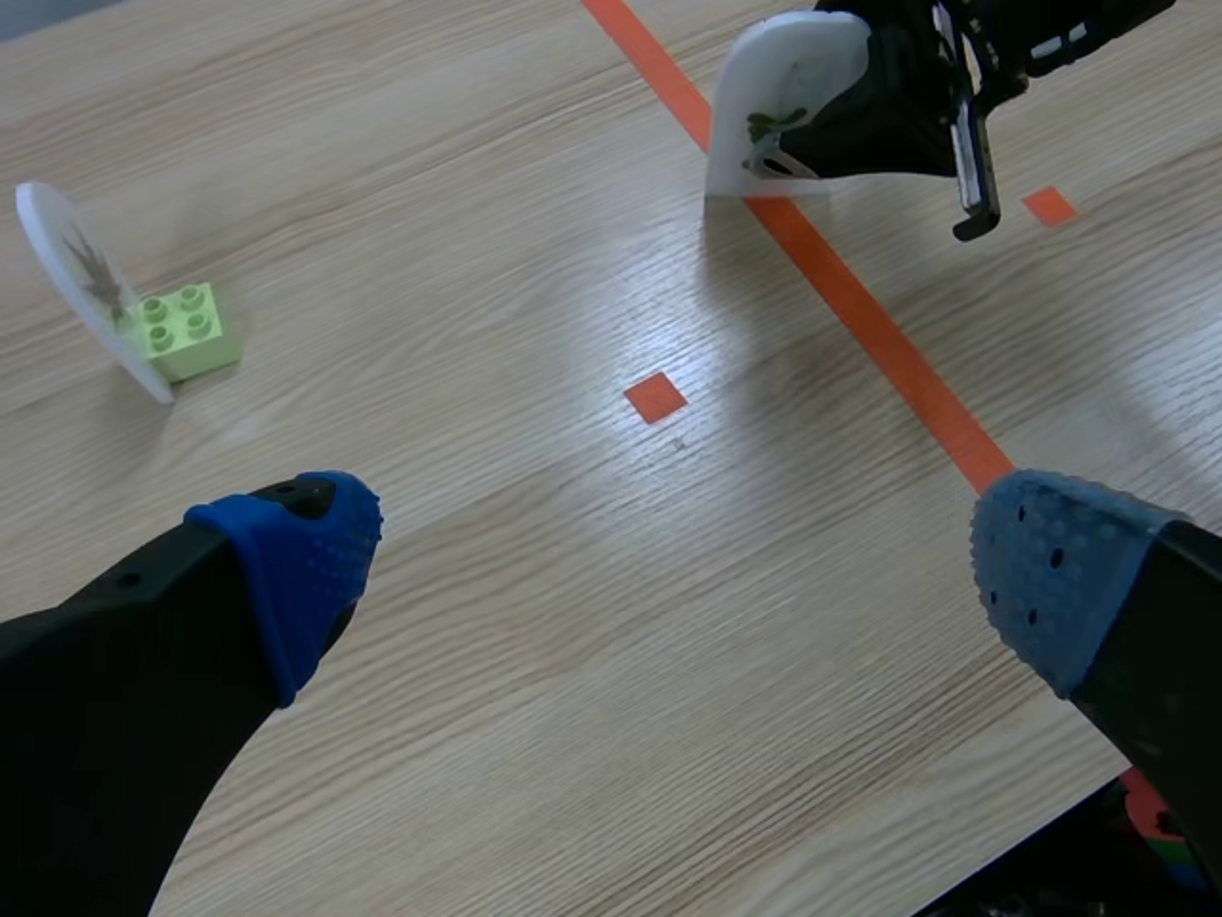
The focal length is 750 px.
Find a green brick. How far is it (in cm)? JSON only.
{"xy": [180, 333], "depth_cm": 32.4}
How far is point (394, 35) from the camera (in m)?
0.414
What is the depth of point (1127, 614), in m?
0.080
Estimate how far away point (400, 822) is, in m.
0.265
